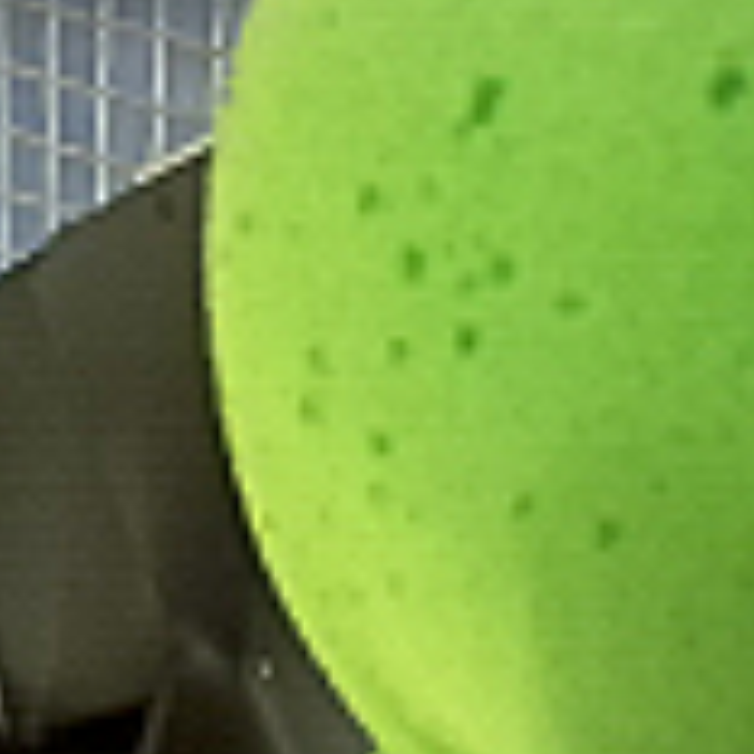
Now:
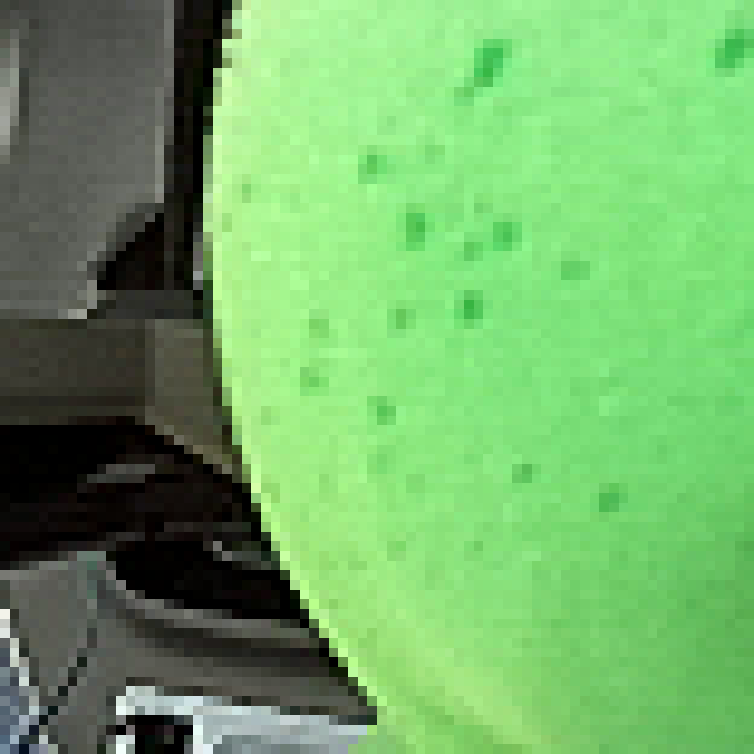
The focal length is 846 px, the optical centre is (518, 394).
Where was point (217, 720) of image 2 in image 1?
out of view
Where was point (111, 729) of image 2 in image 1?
out of view
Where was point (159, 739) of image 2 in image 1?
out of view
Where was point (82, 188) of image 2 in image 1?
out of view
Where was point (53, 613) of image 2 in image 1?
out of view
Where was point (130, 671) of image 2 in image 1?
out of view
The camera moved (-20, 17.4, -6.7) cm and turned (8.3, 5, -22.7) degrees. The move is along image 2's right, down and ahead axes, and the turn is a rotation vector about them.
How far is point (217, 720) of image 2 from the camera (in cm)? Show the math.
Match in image 1: out of view, so can't triangulate
Depth ≈ 44.2 cm
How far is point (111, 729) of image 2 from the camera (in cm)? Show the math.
Match in image 1: out of view, so can't triangulate
Depth ≈ 47.1 cm
